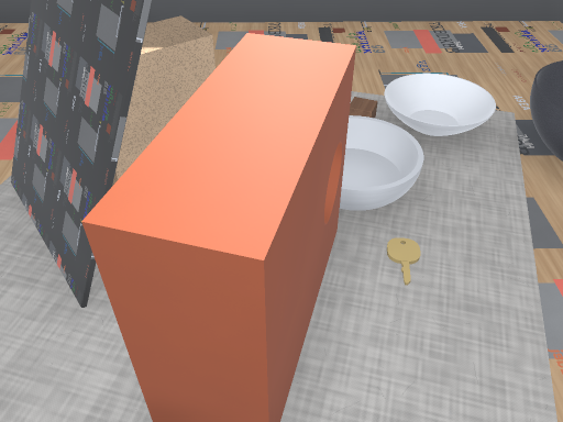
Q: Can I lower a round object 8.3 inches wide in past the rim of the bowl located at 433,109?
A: no
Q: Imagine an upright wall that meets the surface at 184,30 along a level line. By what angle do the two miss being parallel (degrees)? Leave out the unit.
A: 90
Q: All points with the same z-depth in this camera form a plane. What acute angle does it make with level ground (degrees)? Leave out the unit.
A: 49
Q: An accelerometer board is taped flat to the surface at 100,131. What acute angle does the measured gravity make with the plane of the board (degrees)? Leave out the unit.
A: 24
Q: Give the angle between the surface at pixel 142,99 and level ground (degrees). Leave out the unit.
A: 90
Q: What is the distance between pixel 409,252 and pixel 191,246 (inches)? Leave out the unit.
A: 9.5
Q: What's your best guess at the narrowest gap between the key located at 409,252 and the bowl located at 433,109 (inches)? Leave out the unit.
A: 5.2
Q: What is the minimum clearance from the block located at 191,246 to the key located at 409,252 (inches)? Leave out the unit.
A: 1.6
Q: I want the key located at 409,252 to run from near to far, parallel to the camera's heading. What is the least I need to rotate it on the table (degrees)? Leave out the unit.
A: 7
